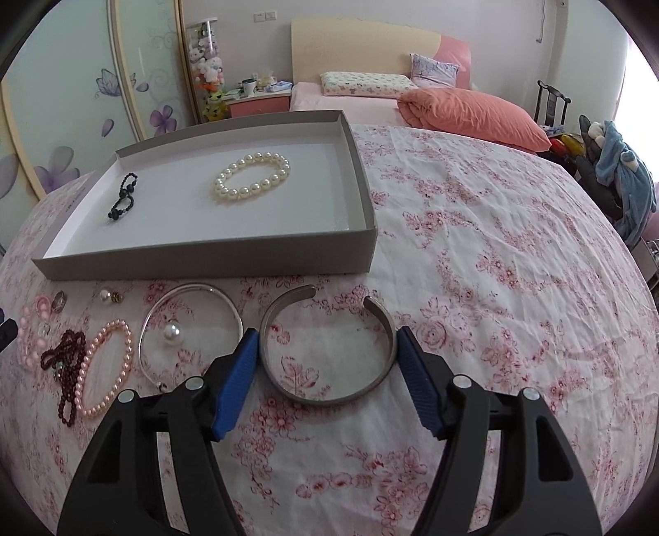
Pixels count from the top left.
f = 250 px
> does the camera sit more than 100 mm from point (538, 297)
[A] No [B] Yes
[B] Yes
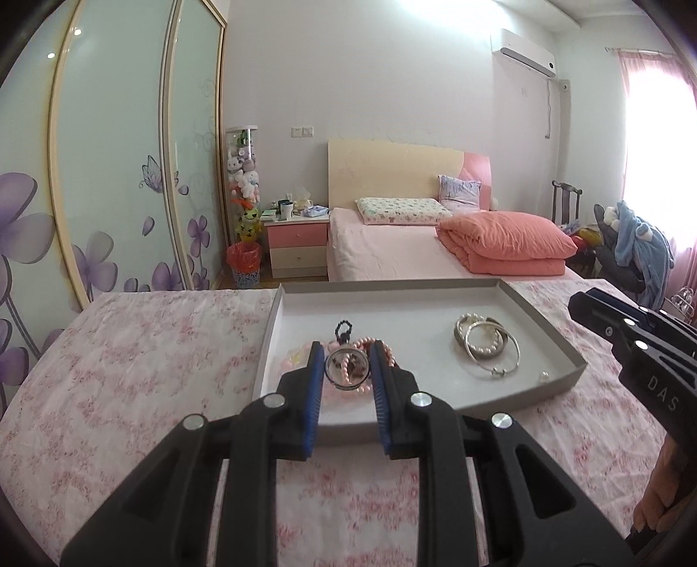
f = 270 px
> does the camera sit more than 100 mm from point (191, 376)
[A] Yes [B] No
[A] Yes
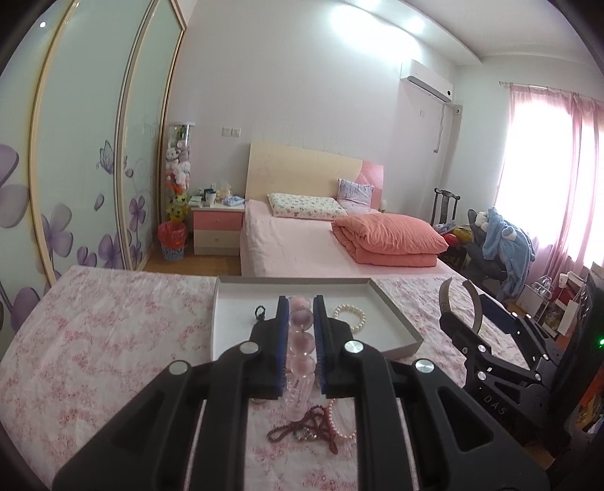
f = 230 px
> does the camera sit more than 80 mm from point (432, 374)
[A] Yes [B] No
[B] No
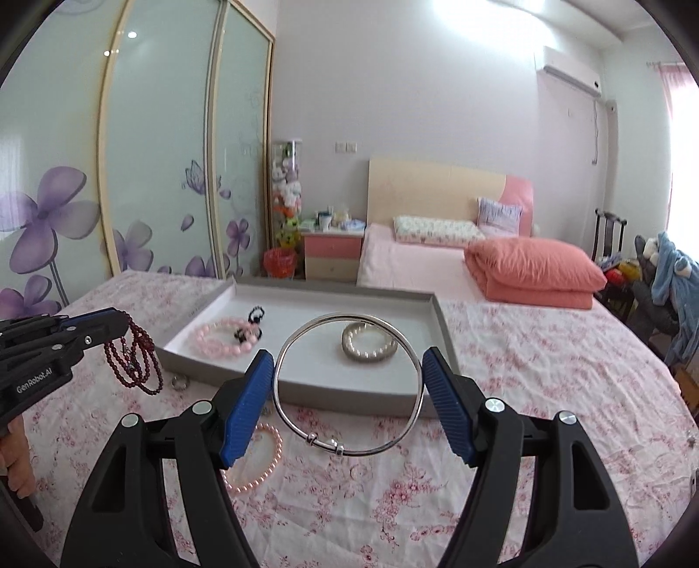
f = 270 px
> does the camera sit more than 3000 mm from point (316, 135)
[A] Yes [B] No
[B] No
